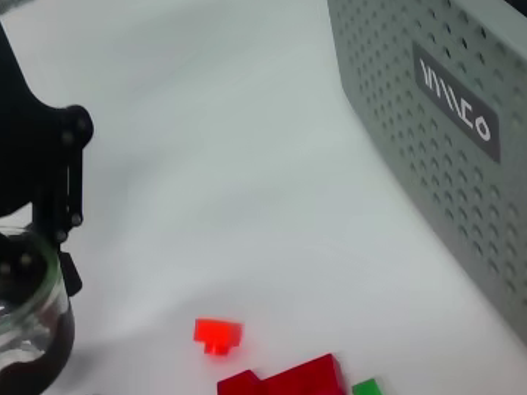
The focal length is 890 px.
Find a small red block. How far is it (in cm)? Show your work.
Pixel: (219, 335)
Edge pixels: (194, 333), (240, 341)
Apparent span = sqrt((240 - 194)**2 + (341 - 333)**2) = 47 px
Real span ~ 2.0 cm
Distance = focal length * real span / apparent span = 890 * 2.0 / 47 = 37.9 cm
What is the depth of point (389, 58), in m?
0.366
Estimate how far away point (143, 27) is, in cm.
57.3
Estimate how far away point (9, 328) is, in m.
0.317
